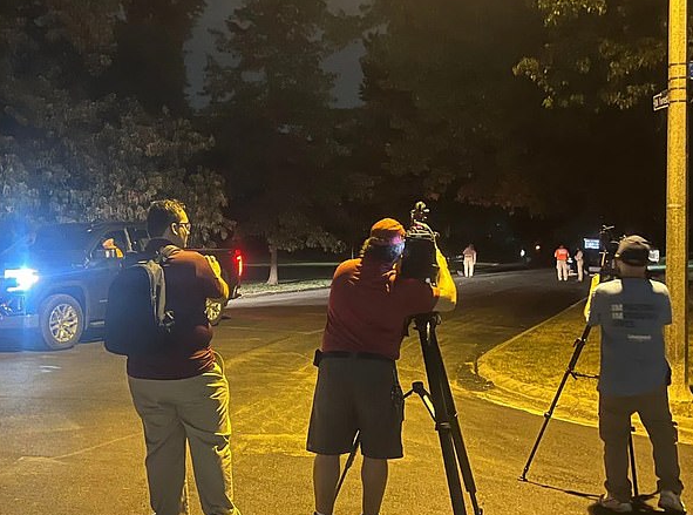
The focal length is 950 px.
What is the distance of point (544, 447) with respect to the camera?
8.02m

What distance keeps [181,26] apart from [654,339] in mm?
24571

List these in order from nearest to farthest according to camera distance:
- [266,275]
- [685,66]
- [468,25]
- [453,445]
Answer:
[453,445] < [685,66] < [468,25] < [266,275]

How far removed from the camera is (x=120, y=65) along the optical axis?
84.3 ft

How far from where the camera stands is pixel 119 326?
5023 mm

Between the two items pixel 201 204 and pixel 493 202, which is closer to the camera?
pixel 201 204

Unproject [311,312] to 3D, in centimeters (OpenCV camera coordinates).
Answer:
(-77, 120, 2066)

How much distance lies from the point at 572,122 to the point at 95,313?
1218 centimetres

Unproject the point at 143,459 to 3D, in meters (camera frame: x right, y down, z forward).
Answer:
(-1.55, 1.55, 7.16)

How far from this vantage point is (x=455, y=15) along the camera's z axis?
65.5 ft

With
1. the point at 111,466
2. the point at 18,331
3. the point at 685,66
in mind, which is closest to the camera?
the point at 111,466

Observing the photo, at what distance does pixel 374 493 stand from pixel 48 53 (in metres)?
19.8

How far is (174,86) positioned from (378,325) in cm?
2401

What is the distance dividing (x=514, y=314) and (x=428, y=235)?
16.1 m

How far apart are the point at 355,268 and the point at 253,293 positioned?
23395 millimetres

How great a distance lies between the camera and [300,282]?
36742 mm

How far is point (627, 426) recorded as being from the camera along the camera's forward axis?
6.10 m

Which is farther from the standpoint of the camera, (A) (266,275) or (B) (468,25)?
(A) (266,275)

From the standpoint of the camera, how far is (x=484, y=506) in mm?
6231

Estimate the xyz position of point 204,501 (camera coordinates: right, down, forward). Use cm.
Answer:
(-80, 137, 528)

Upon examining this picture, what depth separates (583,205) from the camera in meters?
32.1

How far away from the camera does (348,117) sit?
37.5 meters

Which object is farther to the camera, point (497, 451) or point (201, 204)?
point (201, 204)
